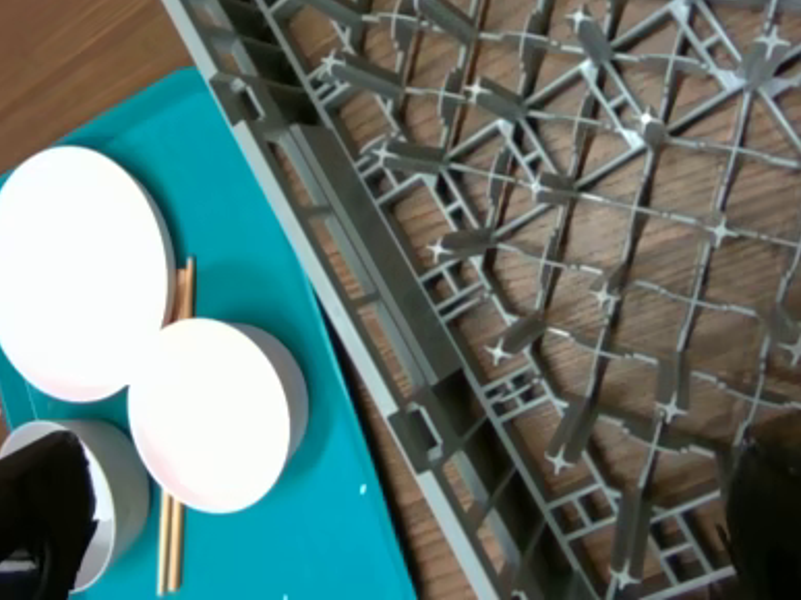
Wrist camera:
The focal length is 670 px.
**Work out how far the gripper fingertips are from the round white bowl located at (x=216, y=396). Answer in inches.**
14.9 inches

